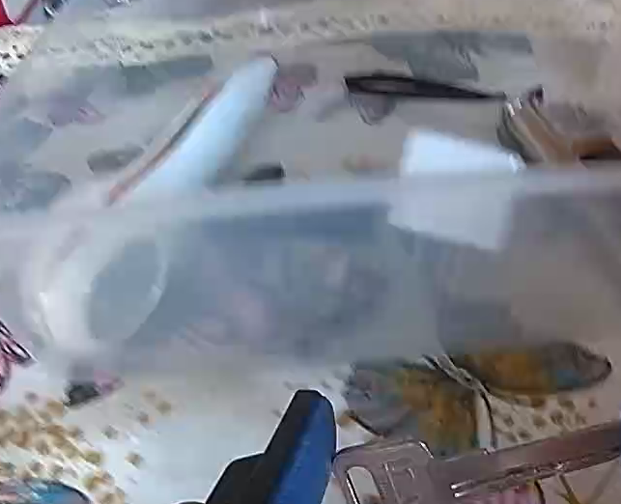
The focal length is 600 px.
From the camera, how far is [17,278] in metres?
0.139

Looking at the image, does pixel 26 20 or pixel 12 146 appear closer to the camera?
pixel 12 146

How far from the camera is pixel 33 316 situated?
154 mm

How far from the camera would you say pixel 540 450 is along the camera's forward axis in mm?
108

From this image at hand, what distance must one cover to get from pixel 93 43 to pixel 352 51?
5.32 inches

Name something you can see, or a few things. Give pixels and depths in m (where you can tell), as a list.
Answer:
- bin (384,170)
- butterfly cloth (175,441): 0.162 m

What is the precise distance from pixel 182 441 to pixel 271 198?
8.3 centimetres

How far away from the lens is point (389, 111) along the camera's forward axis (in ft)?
0.841

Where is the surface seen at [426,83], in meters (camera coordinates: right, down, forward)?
(0.051, -0.078, 0.263)

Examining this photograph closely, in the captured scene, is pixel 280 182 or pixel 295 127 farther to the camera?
pixel 295 127

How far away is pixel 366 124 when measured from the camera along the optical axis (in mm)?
251

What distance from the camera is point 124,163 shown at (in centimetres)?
25.0

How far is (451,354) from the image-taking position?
170mm

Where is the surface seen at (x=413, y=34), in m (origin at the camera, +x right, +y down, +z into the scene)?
(0.051, -0.116, 0.298)

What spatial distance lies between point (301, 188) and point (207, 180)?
0.098 metres

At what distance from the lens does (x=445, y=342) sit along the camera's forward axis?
0.551ft

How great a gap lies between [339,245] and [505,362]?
70 millimetres

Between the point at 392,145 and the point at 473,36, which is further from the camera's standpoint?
the point at 473,36
